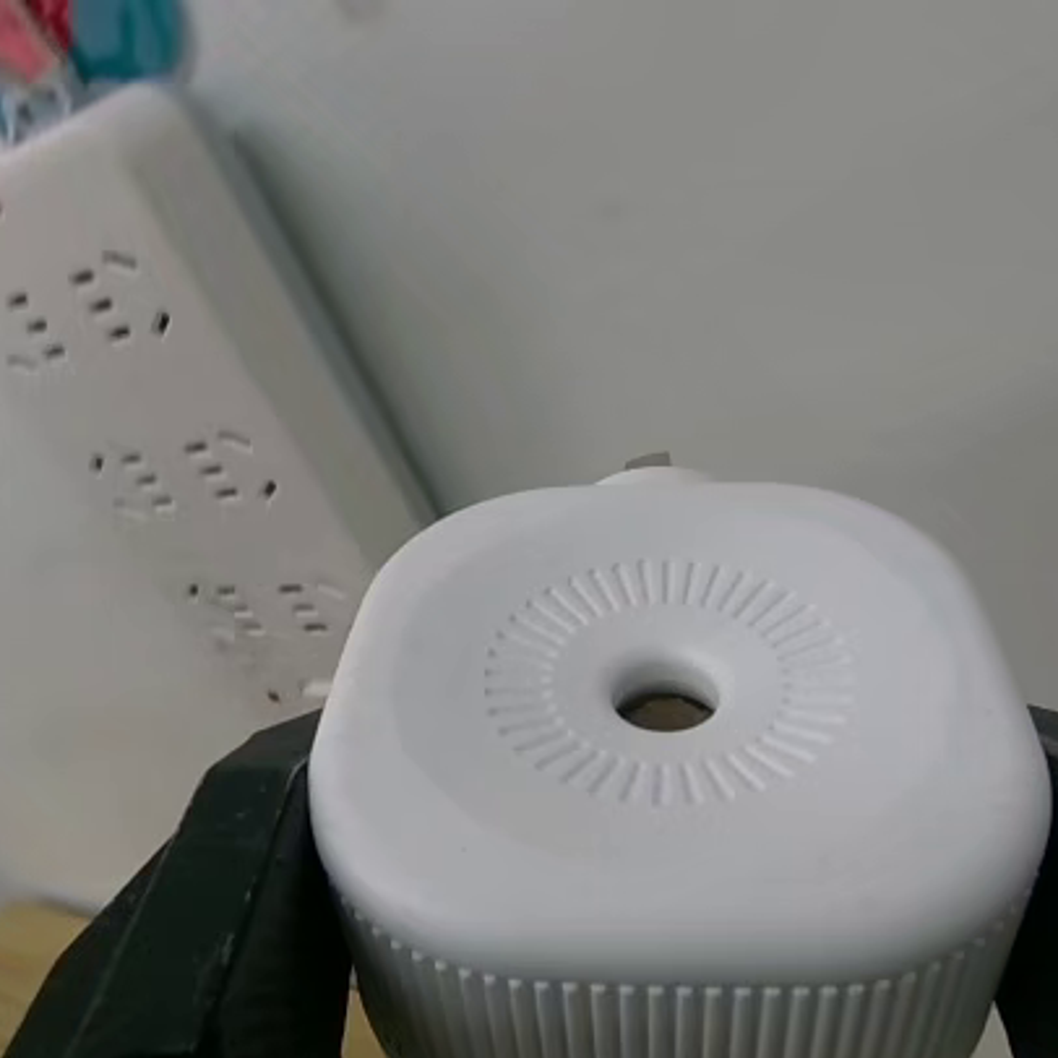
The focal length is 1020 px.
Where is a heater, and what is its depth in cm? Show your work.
Position in the image: (671, 785)
Edges: (321, 859), (1041, 859)
Apparent span = 1041 - 321 = 720 px
Physical span ≈ 4.9 cm
Depth = focal length × physical span / apparent span = 1020 × 4.9 / 720 = 6.9 cm
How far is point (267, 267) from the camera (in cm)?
22.8
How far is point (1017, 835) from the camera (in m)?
0.07
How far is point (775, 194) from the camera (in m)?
0.20
